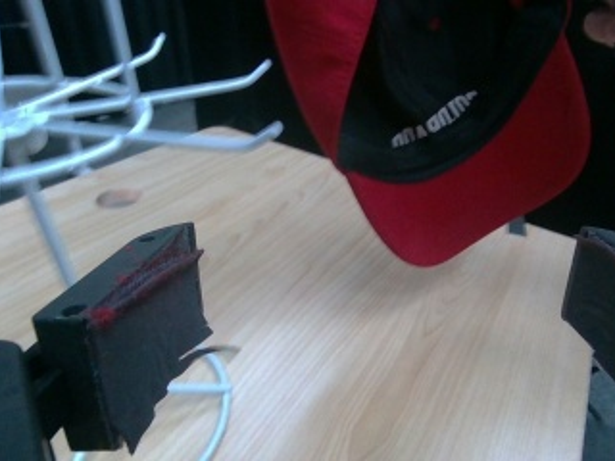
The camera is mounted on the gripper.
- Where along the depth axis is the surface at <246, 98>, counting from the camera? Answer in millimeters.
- The camera is 1605 mm from the surface at <246, 98>.
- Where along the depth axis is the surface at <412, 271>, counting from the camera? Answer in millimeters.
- The camera is 413 mm from the surface at <412, 271>.
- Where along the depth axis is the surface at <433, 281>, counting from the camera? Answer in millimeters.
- The camera is 400 mm from the surface at <433, 281>.
